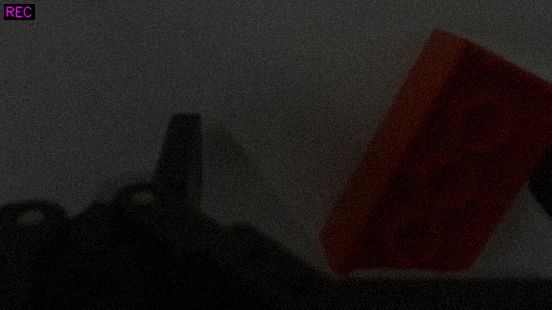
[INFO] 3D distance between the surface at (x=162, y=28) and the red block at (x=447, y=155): 7.8 centimetres.
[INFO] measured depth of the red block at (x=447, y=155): 15.2 centimetres.
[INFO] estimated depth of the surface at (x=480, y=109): 15.0 centimetres.
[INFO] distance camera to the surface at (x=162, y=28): 15.4 centimetres.
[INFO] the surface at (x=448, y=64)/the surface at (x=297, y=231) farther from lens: The surface at (x=297, y=231).
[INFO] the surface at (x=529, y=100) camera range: 15.1 centimetres.
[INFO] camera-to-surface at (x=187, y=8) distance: 15.3 centimetres.
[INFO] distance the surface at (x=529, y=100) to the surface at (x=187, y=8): 8.7 centimetres.
